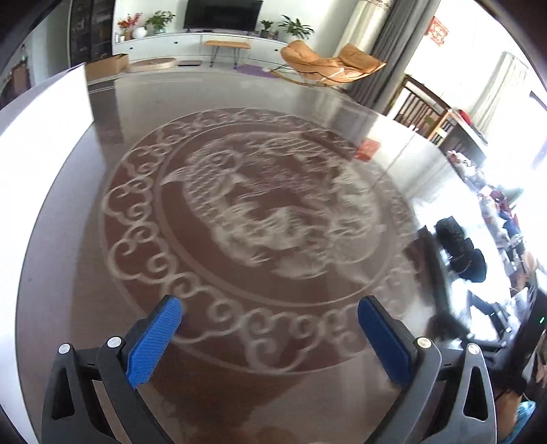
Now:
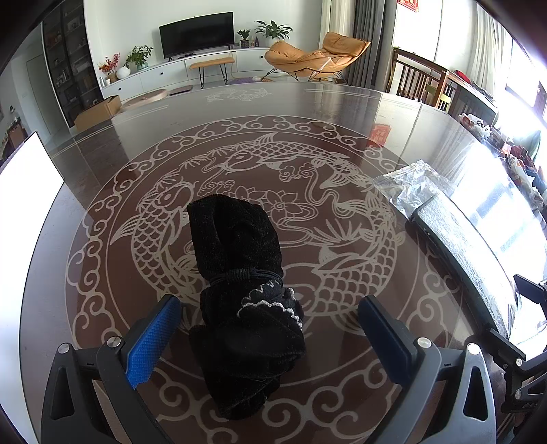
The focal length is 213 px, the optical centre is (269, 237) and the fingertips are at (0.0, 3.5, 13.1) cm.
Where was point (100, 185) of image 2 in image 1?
[138, 134]
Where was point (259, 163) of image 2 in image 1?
[289, 153]
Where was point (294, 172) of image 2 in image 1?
[315, 166]
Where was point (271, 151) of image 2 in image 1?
[297, 146]
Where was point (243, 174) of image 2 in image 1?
[278, 157]
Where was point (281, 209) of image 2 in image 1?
[306, 189]
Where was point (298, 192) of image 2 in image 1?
[318, 181]
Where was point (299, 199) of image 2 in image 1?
[318, 186]
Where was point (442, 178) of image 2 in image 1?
[422, 200]
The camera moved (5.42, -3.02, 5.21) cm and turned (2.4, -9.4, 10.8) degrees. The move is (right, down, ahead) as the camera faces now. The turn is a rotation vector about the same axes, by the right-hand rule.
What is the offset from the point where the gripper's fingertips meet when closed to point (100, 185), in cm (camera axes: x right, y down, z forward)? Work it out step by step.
In image 1: (138, 134)
Lens distortion: too large to triangulate
Estimated depth ≈ 18.3 cm
Right of the camera ≈ -19.6 cm
Down from the camera ≈ -6.1 cm
From the fingertips = (right, down, depth) - fingertips = (-19.6, -6.1, 18.3) - (0.0, 3.5, 13.1) = (-19.6, -9.6, 5.2) cm
Would the fingertips close on that exact spot? no
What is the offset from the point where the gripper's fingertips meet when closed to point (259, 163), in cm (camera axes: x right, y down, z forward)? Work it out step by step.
In image 1: (289, 153)
Lens distortion: small
Corrected for the turn = (289, 153) rotated by (-2.4, 9.4, -10.8) degrees = (309, 156)
Disparity in x = 309 - 259 = 50 px
Pixels from centre = 309 - 269 = 40 px
Depth = (focal length * move right - pixels from centre * move ahead) / disparity = (213 * 5.42 - 40 * 5.21) / 50 = (1154.46 - 208.4) / 50 = 946.06 / 50 = 18.9 cm
Right of the camera ≈ -0.9 cm
Down from the camera ≈ -6.9 cm
From the fingertips = (right, down, depth) - fingertips = (-0.9, -6.9, 18.9) - (0.0, 3.5, 13.1) = (-0.9, -10.4, 5.8) cm
Would the fingertips close on that exact spot? no
